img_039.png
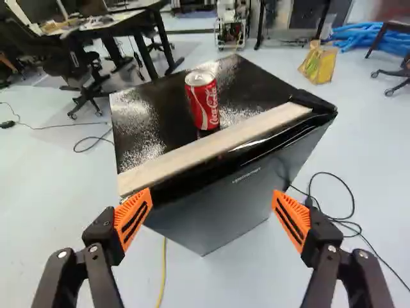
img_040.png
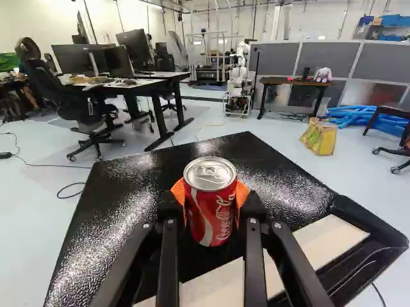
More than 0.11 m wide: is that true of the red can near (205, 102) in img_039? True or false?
False.
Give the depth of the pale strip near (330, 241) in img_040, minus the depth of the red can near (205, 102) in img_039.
-0.066 m.
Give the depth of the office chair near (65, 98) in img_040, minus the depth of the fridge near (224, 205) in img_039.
1.031 m.
